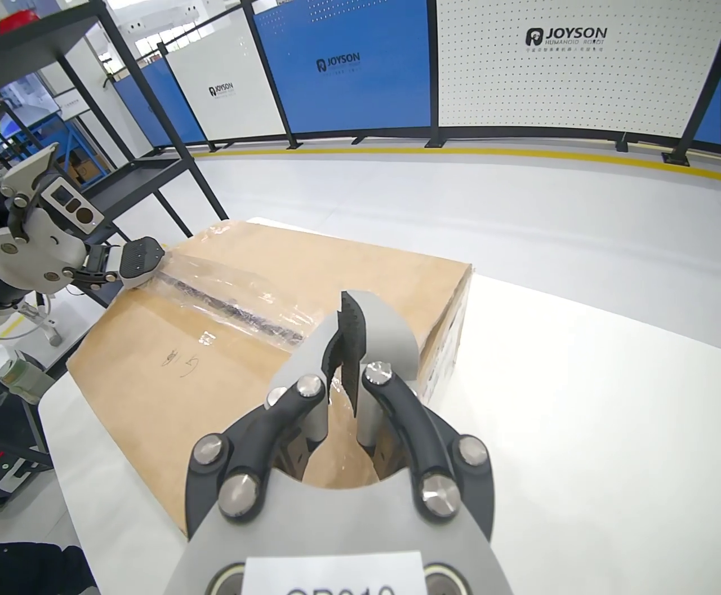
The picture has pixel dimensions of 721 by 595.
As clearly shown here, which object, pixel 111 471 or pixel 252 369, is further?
pixel 111 471

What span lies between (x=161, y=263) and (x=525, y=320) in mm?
444

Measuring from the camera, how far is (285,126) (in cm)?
247.9

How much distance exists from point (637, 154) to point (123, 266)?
2425 mm

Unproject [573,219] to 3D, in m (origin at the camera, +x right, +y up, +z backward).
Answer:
(1.061, 0.358, -1.253)

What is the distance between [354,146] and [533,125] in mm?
1350

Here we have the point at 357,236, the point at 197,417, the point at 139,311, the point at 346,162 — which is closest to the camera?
the point at 197,417

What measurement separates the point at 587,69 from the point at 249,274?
220.6 cm

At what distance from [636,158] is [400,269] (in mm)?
2189

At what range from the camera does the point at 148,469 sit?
16.7 cm

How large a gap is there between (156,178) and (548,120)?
7.186ft

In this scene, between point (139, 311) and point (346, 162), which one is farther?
point (346, 162)

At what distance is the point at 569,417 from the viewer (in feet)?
0.886

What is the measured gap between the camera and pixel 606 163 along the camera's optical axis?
1476 millimetres

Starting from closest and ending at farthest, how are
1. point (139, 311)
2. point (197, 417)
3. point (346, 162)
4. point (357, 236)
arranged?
point (197, 417), point (139, 311), point (357, 236), point (346, 162)

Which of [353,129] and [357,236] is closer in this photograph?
[357,236]

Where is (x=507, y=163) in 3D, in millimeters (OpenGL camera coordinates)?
(987, 829, -1680)

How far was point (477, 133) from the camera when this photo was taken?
192.6 cm

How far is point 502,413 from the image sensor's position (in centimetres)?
28.9

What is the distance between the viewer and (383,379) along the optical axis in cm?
7.8

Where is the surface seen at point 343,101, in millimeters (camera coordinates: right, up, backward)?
(-70, 1522, -2103)

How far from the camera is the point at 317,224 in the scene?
1.655 metres

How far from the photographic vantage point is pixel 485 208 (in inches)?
56.67
